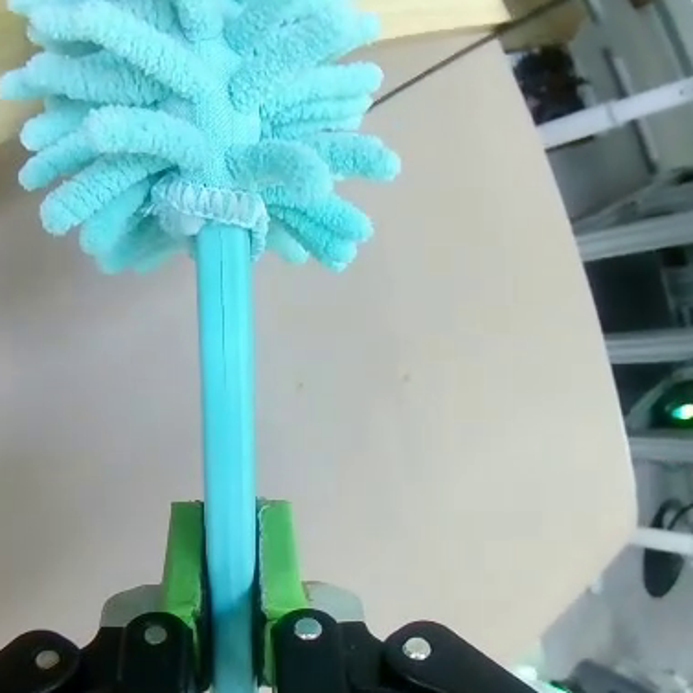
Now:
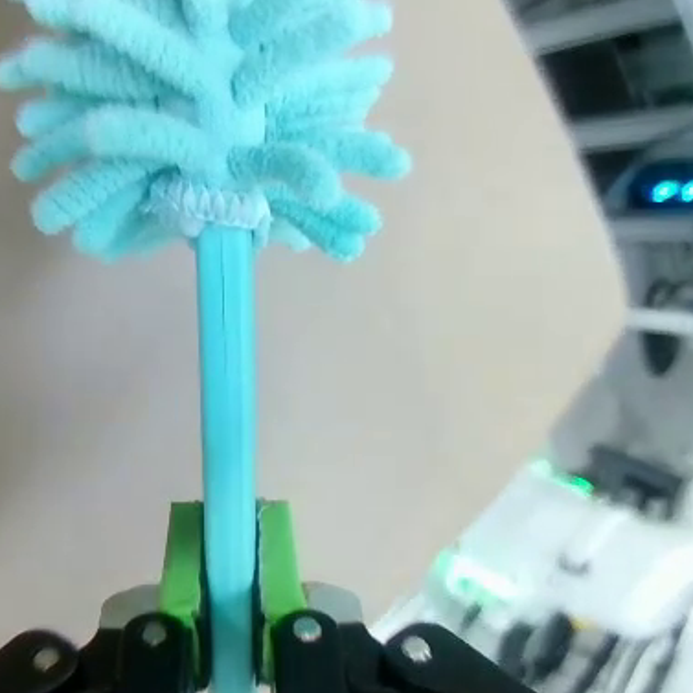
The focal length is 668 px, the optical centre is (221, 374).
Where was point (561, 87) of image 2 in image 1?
[603, 298]
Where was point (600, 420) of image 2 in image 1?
[592, 634]
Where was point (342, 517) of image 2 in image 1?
hidden
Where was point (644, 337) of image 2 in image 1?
[647, 556]
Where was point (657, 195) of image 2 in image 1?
[680, 413]
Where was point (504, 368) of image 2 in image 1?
[511, 563]
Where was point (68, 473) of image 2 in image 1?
[71, 587]
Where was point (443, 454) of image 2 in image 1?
hidden
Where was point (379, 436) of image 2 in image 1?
[379, 611]
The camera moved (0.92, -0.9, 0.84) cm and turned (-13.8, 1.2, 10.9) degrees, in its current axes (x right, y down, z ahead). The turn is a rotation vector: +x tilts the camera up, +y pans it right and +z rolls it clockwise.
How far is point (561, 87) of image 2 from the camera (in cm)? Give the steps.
In image 1: (603, 298)
Lens distortion: too large to triangulate
Estimated depth: about 143.8 cm
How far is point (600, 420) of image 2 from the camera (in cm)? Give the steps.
In image 1: (592, 634)
Lens distortion: too large to triangulate
Estimated depth: about 203.2 cm
